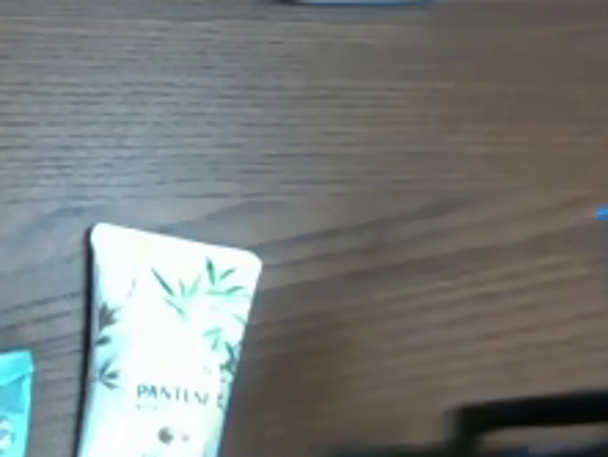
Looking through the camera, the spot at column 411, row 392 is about 16.9 inches away.
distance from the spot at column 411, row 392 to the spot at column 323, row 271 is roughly 2.8 inches
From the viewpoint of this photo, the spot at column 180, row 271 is 14.7 inches away.
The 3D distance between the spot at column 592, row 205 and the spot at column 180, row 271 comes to 8.7 inches.
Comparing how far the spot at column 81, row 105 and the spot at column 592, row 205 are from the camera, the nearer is the spot at column 81, row 105.
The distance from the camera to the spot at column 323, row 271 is 16.4 inches.
